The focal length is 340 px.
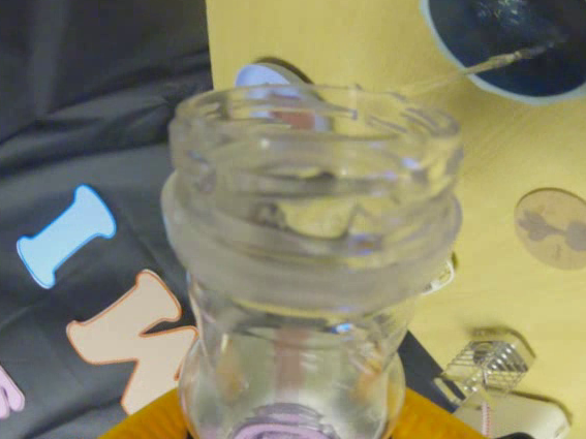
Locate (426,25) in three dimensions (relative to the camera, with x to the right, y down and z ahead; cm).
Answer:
(10.0, -17.2, 20.2)

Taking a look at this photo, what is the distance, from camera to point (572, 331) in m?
0.263

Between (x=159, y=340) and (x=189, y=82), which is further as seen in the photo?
(x=189, y=82)

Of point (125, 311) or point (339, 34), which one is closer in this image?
point (339, 34)

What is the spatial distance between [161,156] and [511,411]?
0.946 metres

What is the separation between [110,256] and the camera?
2.383ft

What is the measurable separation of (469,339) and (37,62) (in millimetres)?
1186

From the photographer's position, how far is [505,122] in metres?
0.215

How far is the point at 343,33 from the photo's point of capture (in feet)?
0.902

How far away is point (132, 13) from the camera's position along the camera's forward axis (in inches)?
26.09

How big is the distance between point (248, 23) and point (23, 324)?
0.934 metres

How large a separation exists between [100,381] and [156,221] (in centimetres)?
47.3

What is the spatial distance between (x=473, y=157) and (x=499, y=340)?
25.2 centimetres

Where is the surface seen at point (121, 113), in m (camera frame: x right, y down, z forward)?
(-0.476, -0.352, 0.822)

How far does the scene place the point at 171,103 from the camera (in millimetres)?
831

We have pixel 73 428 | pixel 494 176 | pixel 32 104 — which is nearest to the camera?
pixel 494 176

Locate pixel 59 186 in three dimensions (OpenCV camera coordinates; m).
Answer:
(-0.636, -0.118, 0.766)

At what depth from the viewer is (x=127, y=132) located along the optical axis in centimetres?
81.6

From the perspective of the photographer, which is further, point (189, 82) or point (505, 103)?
point (189, 82)

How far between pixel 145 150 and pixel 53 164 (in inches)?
11.90

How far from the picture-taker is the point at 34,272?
0.696 meters

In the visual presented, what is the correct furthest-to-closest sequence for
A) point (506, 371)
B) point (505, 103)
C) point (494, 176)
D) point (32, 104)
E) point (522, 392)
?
point (32, 104)
point (522, 392)
point (506, 371)
point (494, 176)
point (505, 103)

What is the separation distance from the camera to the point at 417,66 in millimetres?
246
